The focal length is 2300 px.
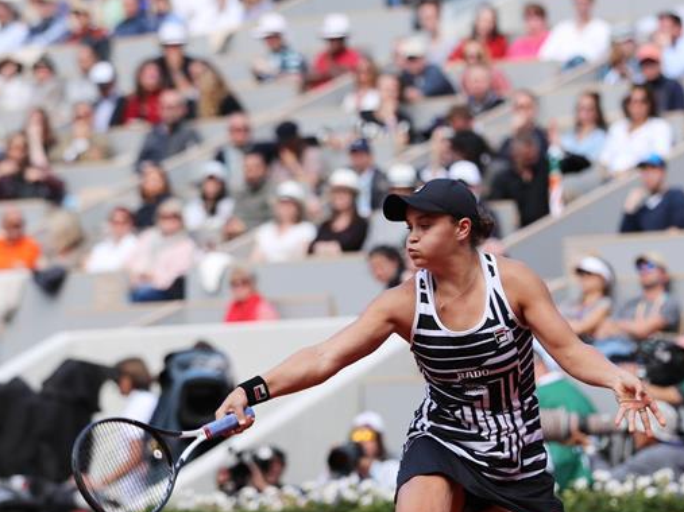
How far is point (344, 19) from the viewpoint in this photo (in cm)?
2449

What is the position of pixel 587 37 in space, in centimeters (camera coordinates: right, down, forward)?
(241, -215, 2258)

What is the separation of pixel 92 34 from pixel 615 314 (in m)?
12.0

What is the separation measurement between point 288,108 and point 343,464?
8651mm

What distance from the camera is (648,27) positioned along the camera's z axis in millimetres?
22190

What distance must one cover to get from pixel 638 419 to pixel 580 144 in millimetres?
12328

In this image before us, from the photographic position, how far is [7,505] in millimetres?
15904

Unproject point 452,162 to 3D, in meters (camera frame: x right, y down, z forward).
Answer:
(0.93, -0.79, 19.40)

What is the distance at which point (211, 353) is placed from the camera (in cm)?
1648

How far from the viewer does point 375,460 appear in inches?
611

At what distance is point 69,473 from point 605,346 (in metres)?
4.02

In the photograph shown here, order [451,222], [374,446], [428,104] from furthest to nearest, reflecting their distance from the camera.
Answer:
[428,104]
[374,446]
[451,222]

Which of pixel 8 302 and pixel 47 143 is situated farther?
pixel 47 143

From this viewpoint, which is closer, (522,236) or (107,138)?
(522,236)

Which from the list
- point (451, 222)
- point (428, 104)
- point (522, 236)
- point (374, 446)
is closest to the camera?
point (451, 222)

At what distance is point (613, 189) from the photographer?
18806mm

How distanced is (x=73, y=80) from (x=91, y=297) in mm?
6119

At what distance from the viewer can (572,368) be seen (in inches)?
329

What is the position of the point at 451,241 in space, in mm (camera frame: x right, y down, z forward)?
(399, -52, 8395)

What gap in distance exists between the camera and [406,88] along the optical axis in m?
22.3

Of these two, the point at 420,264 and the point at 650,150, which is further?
the point at 650,150

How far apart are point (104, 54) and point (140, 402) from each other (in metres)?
10.3

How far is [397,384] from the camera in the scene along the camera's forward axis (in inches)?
664
